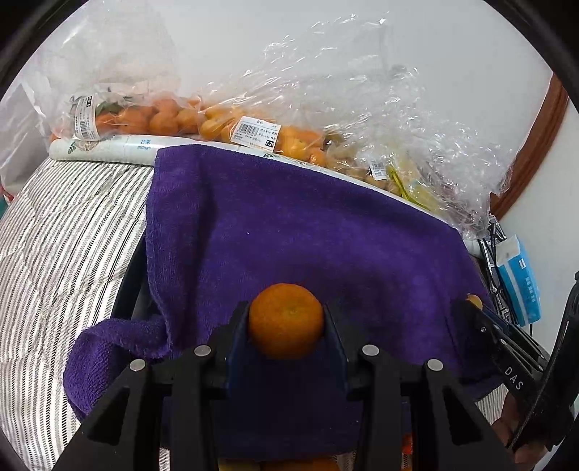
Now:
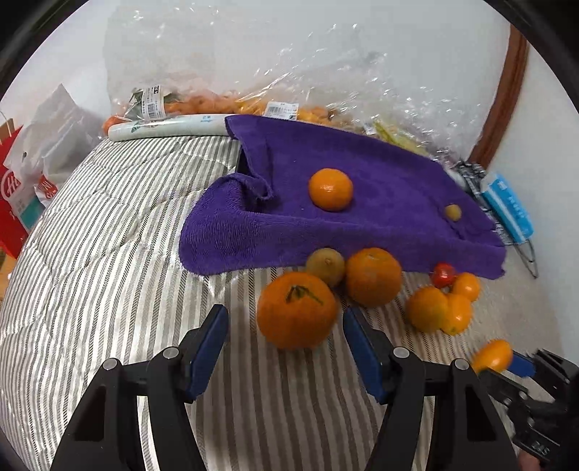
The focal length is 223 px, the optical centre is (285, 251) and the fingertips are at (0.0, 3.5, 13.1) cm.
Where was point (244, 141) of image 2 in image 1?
[153, 219]
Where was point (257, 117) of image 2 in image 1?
[205, 150]
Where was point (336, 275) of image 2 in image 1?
out of view
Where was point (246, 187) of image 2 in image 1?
[122, 349]
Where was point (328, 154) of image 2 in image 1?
[304, 216]
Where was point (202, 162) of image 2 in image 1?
[123, 220]
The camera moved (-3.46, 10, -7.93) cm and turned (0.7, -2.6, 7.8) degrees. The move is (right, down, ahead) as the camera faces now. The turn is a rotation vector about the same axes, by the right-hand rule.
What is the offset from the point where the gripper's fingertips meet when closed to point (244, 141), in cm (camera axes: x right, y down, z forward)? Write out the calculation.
Match in image 1: (153, 219)
Lens distortion: too large to triangulate
Depth ~ 19.7 cm
Right of the camera ~ -4.1 cm
Down from the camera ~ -10.7 cm
Offset = (right, down, depth) - fingertips = (-4.1, -10.7, 19.7) - (0.0, 3.5, 13.1) = (-4.1, -14.2, 6.6) cm
Between the fingers? no
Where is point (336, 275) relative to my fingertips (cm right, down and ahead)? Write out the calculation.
Match in image 1: out of view, so can't triangulate
Depth ~ 13.7 cm
Right of the camera = (x - centre x) * depth / focal length = (336 - 285) * 13.7 / 223 = 3.1 cm
Down from the camera = (y - centre y) * depth / focal length = (275 - 251) * 13.7 / 223 = 1.5 cm
Offset = (right, down, depth) - fingertips = (3.1, 1.5, 13.7) - (0.0, 3.5, 13.1) = (3.1, -2.0, 0.6) cm
Between the fingers? maybe
